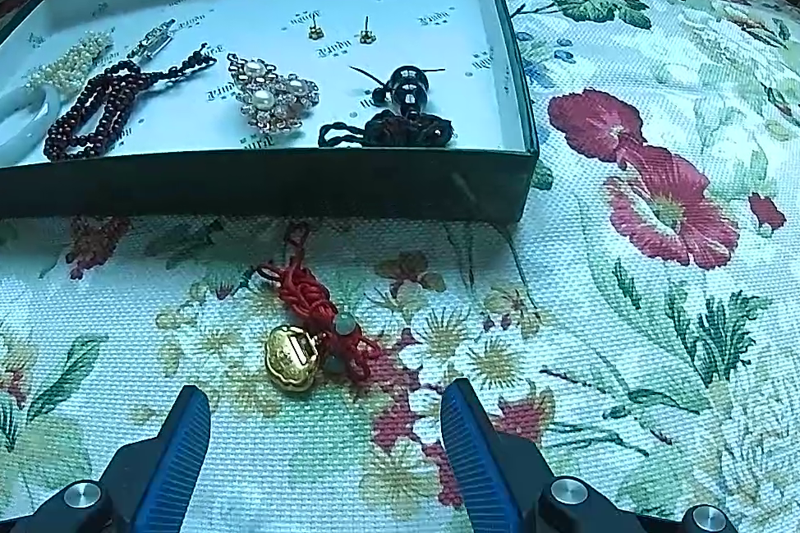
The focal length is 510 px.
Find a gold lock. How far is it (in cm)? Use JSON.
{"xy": [292, 357], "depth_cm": 14.8}
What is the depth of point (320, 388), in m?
0.149
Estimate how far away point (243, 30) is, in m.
0.267
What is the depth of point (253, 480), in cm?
13.6
